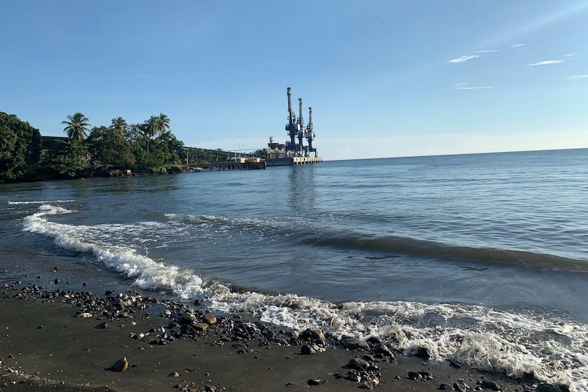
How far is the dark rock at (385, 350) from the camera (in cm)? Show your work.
Endpoints: (372, 349), (395, 355)
Physical span: about 33.9 cm
Span in pixels = sqrt((395 - 372)^2 + (355 - 349)^2) = 24 px
Focal length: about 370 px
Distance = focal length * physical span / span in pixels = 370 * 33.9 / 24 = 522.6 cm
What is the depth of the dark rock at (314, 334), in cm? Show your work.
Endpoints: (301, 333), (325, 337)
Physical span: about 38.8 cm
Span in pixels = sqrt((325 - 301)^2 + (337 - 333)^2) = 24 px
Distance = focal length * physical span / span in pixels = 370 * 38.8 / 24 = 598.2 cm
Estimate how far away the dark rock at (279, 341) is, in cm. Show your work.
Endpoints: (269, 339), (288, 344)
Physical span: about 31.1 cm
Span in pixels = sqrt((288 - 269)^2 + (344 - 339)^2) = 20 px
Distance = focal length * physical span / span in pixels = 370 * 31.1 / 20 = 575.4 cm
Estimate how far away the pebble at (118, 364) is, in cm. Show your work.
Endpoints: (110, 370), (127, 360)
Physical span: about 26.9 cm
Span in pixels = sqrt((127 - 110)^2 + (370 - 360)^2) = 20 px
Distance = focal length * physical span / span in pixels = 370 * 26.9 / 20 = 497.6 cm
